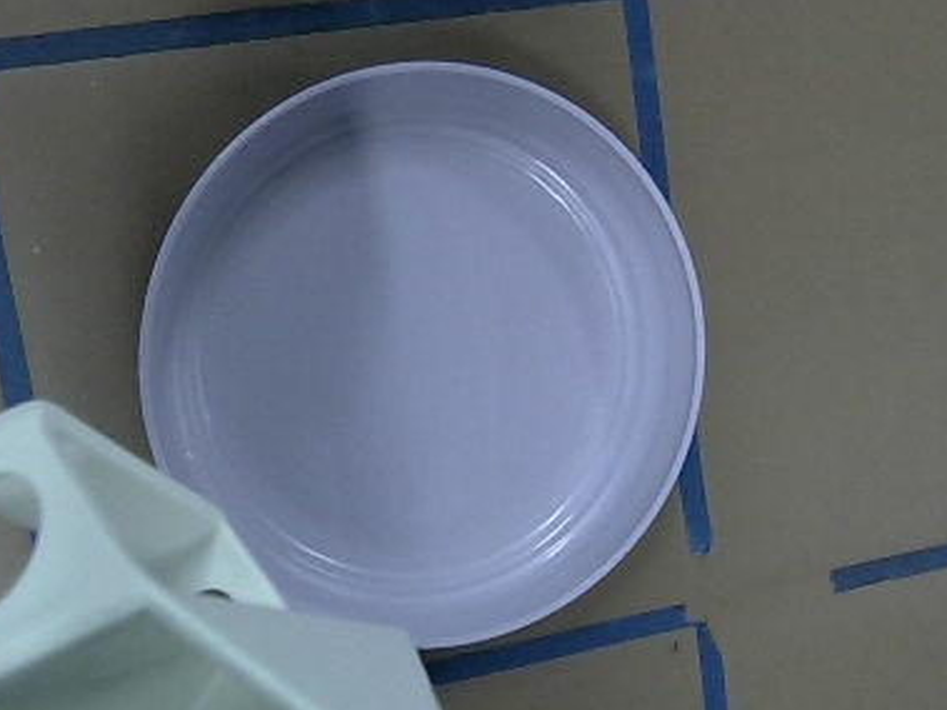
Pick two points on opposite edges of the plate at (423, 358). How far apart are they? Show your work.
Actual size ~ 19.8 cm
Edges: (235, 139), (626, 553)
Size in the image = sqrt((626 - 235)**2 + (553 - 139)**2) = 569 px
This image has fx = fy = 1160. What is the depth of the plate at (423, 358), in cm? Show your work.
Distance = focal length * actual size / size in the image = 1160 * 19.8 / 569 = 40.4 cm
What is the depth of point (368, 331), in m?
0.404
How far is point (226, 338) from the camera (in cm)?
39.2
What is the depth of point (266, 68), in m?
0.393
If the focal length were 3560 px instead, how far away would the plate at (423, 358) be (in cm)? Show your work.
Distance = focal length * actual size / size in the image = 3560 * 19.8 / 569 = 123.9 cm
